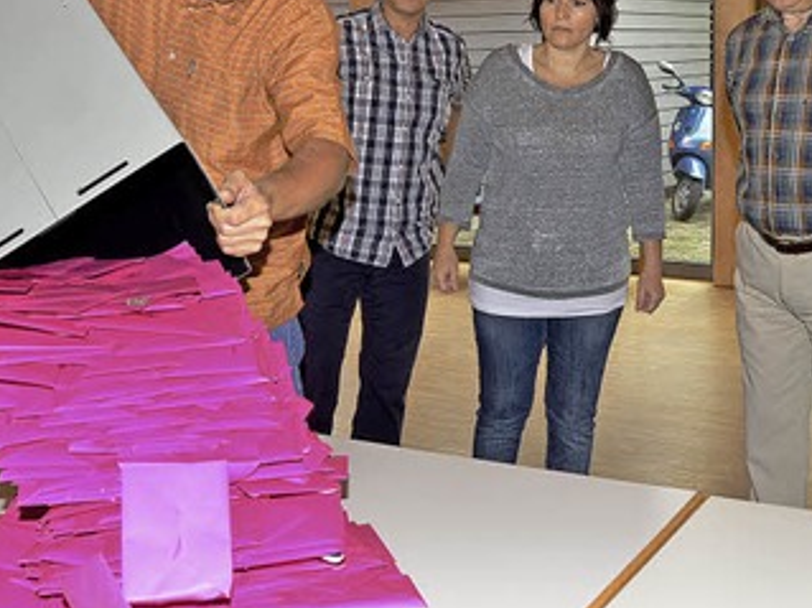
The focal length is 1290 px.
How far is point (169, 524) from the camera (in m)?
1.330
